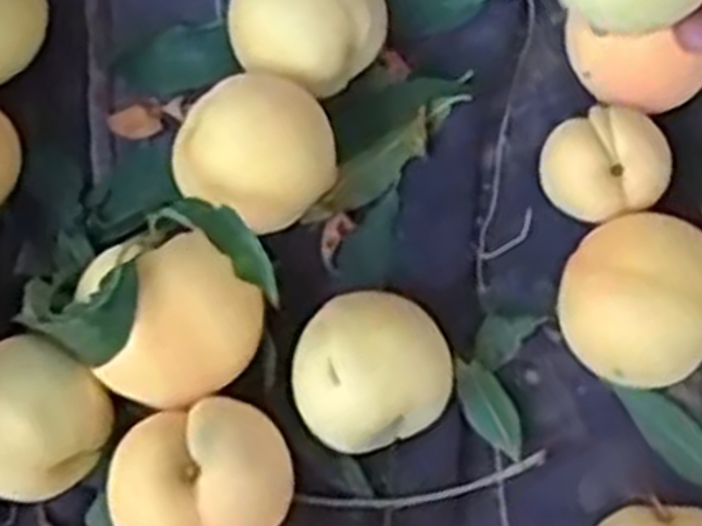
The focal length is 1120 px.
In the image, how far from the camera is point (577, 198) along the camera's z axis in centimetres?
50.9

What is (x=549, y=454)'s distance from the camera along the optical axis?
52.3 centimetres

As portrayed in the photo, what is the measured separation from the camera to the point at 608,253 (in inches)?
19.51

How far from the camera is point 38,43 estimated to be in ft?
1.740

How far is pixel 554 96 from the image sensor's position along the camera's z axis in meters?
0.554

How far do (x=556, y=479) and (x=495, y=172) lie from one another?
0.147 m

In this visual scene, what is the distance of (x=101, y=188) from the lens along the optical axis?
547 mm

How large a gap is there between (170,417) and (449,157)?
0.578 ft

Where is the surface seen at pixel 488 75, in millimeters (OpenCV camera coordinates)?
(69, -93, 549)

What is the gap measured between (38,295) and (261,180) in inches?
4.18

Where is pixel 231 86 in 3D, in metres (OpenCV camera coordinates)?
(-0.054, -0.079, 0.500)

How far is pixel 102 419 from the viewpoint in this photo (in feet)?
1.634

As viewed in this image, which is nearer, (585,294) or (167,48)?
(585,294)

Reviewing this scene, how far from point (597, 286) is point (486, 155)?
0.094m

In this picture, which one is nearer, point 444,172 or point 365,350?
point 365,350

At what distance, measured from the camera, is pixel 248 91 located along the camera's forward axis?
49.9cm

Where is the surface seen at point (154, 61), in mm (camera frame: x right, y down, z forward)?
(-98, -100, 553)

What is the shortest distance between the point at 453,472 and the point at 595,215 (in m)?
0.135

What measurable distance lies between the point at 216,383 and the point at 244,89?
130mm

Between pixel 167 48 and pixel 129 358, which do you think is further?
pixel 167 48

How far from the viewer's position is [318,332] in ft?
1.627
